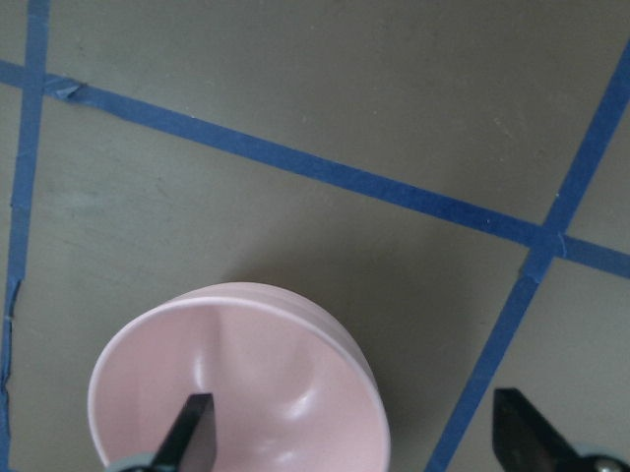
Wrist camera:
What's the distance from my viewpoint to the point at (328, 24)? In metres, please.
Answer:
Its depth is about 0.179 metres.
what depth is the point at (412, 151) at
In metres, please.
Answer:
Approximately 0.188 metres.
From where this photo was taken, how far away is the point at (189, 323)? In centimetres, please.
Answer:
Its depth is about 21.1 centimetres.
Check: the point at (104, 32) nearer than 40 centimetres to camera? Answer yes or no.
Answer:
Yes
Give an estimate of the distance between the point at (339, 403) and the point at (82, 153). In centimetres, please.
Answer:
The distance is about 16.4 centimetres.
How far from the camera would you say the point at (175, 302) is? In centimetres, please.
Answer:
Somewhere near 16.6 centimetres.
